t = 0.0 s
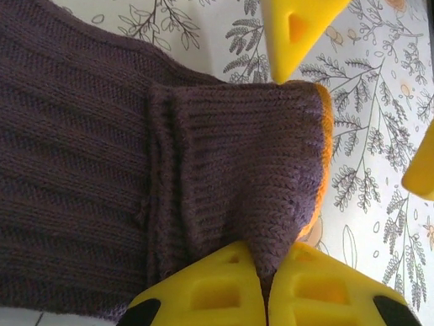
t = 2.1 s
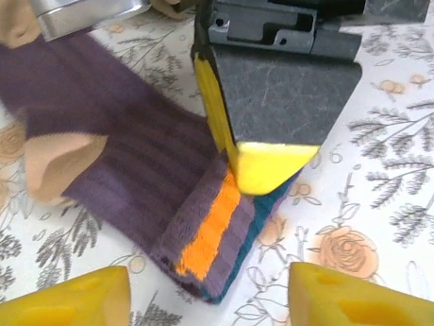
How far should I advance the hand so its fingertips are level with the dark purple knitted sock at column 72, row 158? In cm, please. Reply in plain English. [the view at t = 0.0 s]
It's 0.8cm.
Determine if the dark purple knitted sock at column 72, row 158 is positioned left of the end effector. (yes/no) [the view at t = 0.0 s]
yes
